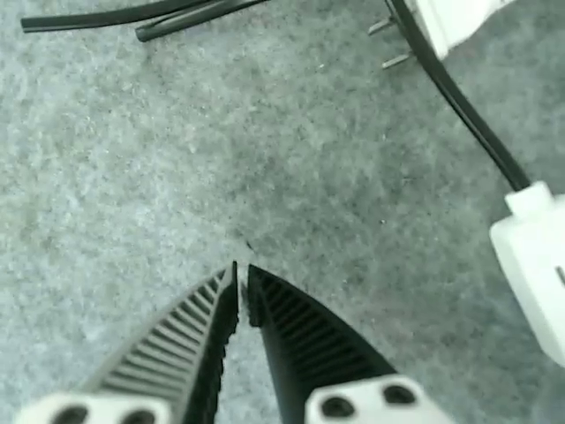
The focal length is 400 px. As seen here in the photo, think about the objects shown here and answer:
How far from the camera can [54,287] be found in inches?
6.47

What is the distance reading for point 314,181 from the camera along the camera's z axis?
146 mm

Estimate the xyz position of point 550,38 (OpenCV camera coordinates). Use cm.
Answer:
(9.0, -5.8, 13.2)

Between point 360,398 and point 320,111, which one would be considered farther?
point 320,111

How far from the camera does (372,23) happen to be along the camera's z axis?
0.141 m

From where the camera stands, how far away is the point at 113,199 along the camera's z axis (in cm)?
15.9

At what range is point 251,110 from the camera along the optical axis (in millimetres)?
149

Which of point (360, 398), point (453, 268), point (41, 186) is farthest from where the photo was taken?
point (41, 186)

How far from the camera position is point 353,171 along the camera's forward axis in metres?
0.144

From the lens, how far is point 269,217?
5.88 inches

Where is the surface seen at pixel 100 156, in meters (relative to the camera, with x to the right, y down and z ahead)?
(-0.072, -0.022, 0.159)

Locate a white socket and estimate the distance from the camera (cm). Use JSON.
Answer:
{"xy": [533, 264], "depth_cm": 11.7}

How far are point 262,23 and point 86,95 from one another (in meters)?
0.075

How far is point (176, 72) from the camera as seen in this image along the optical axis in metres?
0.153

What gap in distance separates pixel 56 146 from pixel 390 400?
155 mm

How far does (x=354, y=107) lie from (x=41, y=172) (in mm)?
128

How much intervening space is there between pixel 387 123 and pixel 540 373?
101mm

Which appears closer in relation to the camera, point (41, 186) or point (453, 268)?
point (453, 268)
